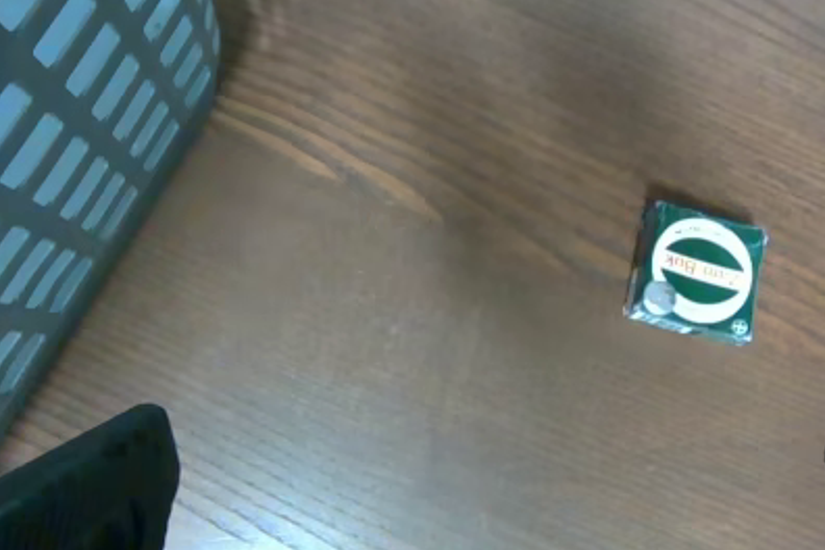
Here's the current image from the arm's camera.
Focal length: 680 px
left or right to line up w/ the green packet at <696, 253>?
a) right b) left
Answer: a
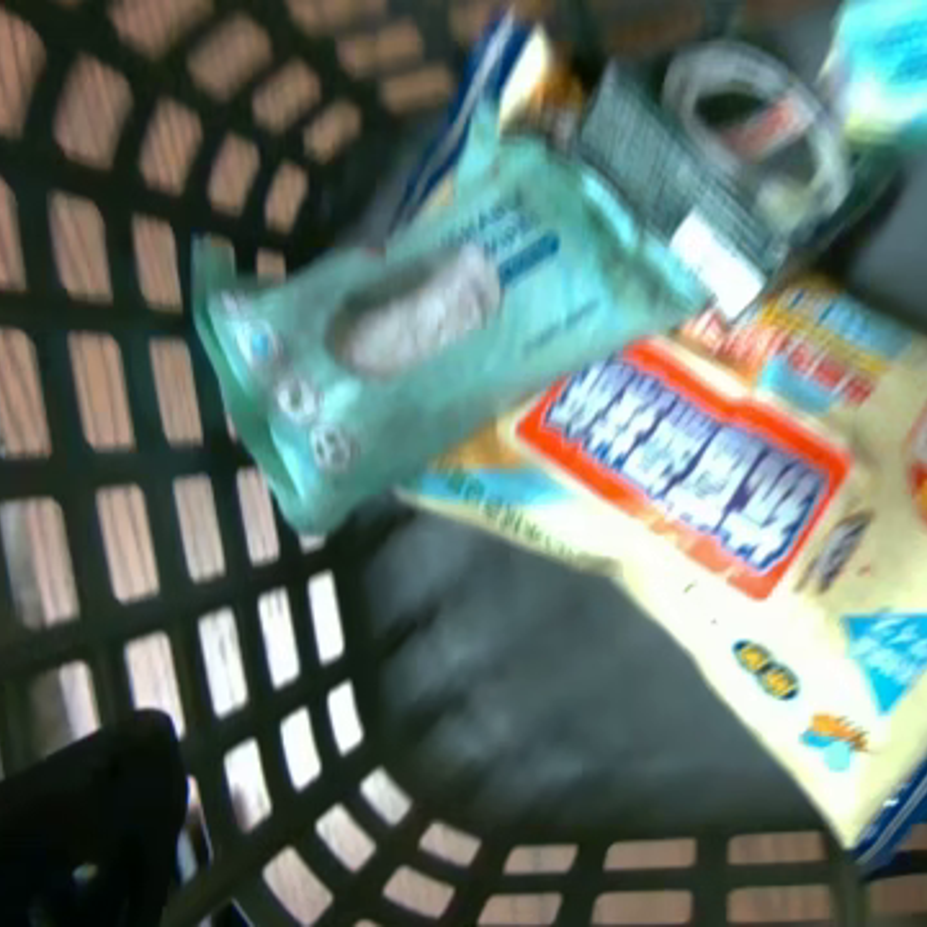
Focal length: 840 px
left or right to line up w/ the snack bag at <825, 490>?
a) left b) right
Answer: b
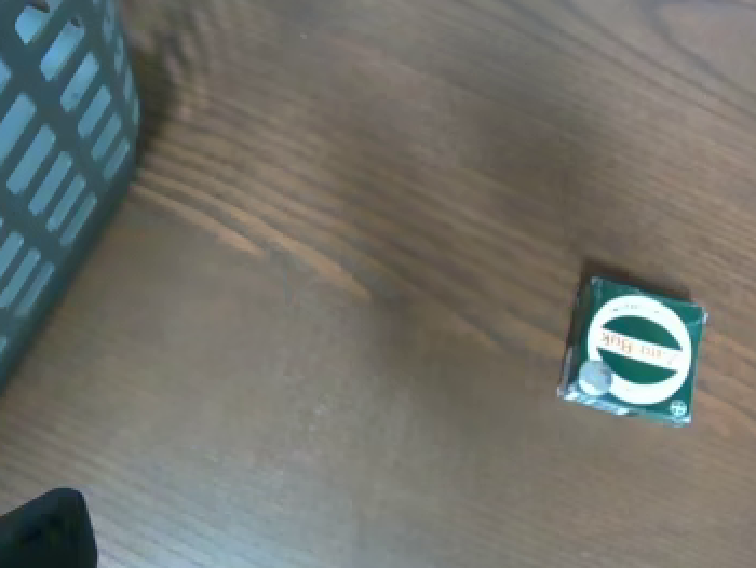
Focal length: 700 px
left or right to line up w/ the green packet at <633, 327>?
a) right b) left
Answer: a
